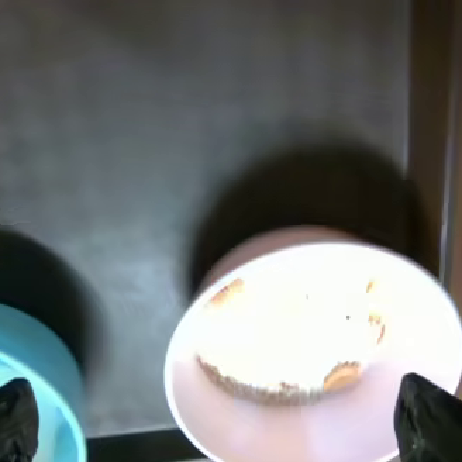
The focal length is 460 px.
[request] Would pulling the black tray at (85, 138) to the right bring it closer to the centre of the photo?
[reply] yes
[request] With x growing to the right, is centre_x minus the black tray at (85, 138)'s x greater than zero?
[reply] yes
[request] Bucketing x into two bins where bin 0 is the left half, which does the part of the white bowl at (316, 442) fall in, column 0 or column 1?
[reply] column 1
